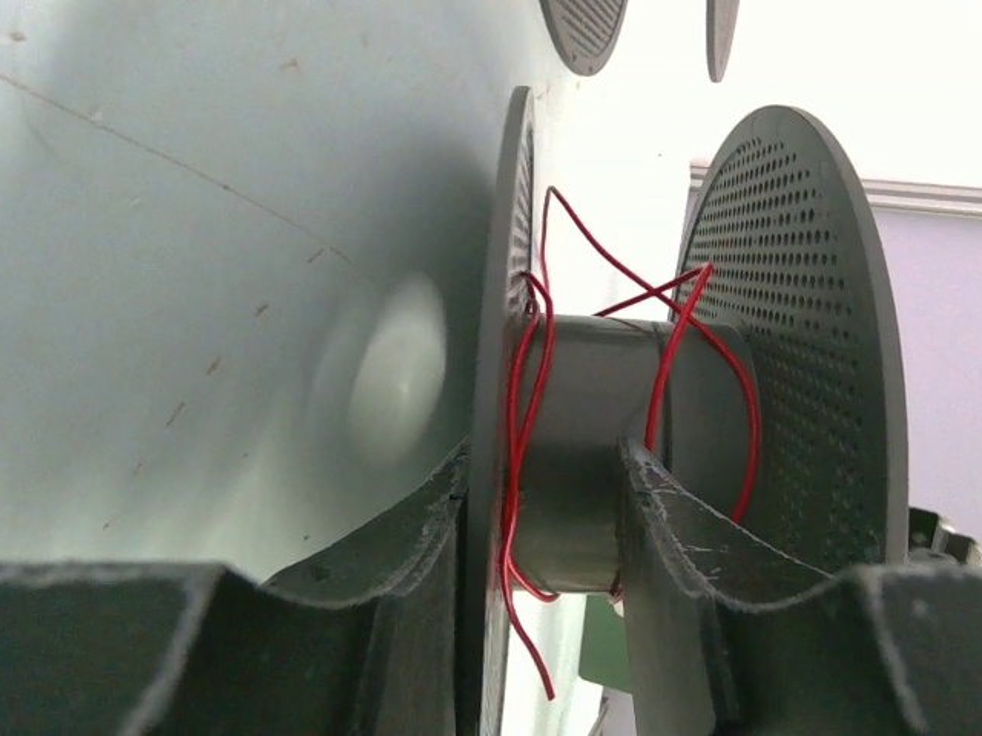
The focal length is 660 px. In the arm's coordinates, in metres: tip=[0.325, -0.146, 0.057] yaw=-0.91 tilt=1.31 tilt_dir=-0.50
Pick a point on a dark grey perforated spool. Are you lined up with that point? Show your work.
Dark grey perforated spool: at (784, 230)
Going straight down, the gripper lands at: (554, 453)
Gap right in the picture ~ 0.064 m
Gap up in the picture ~ 0.038 m
Picture right, in the arm's axes = (cos(yaw), sin(yaw)) = (cos(-0.91), sin(-0.91)) = (0.614, -0.790)
Picture up, in the arm's axes = (-sin(yaw), cos(yaw)) = (0.790, 0.614)
Move = gap right * picture right + gap up * picture up = 0.064 * (0.614, -0.790) + 0.038 * (0.790, 0.614) = (0.069, -0.027) m
Goal = tip + move = (0.325, -0.146) + (0.069, -0.027) = (0.394, -0.173) m
Distance to move = sqrt(0.069**2 + (-0.027)**2) = 0.074 m
Lined up (within 0.02 m)? 0.074 >= 0.02, so no
